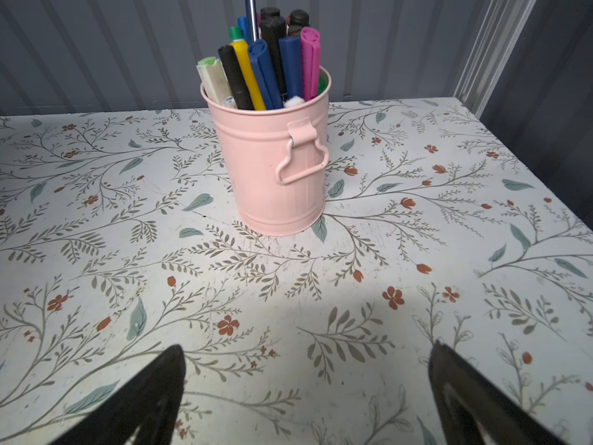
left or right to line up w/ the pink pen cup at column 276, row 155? Left
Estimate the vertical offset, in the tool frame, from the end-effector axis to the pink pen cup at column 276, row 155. Up 4.8 cm
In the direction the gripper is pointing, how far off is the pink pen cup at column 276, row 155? Roughly 10.6 cm
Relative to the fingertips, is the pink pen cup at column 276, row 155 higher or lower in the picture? Higher
